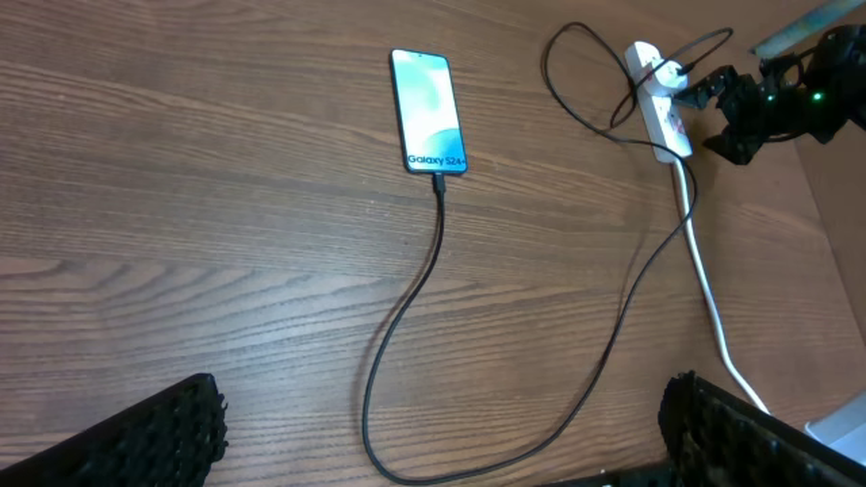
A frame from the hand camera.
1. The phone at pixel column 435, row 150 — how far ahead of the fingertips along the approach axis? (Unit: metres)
0.416
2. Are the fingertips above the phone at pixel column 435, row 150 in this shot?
no
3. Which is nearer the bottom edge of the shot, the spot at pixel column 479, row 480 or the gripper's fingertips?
the spot at pixel column 479, row 480
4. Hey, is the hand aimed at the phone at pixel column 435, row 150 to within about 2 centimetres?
no
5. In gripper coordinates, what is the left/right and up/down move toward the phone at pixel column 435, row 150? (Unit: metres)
right by 0.001, down by 0.051
